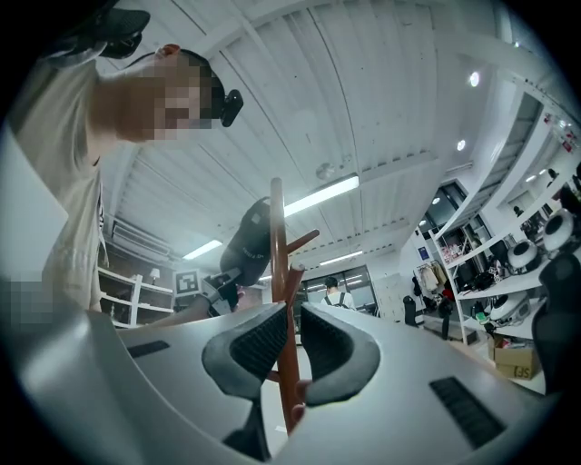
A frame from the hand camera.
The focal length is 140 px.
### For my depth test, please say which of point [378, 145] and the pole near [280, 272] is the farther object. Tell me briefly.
That would be point [378, 145].

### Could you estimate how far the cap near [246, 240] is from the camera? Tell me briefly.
Close to 1.4 feet.

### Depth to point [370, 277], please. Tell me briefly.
Somewhere near 14.1 feet.

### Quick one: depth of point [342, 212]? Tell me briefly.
That's 7.9 feet.

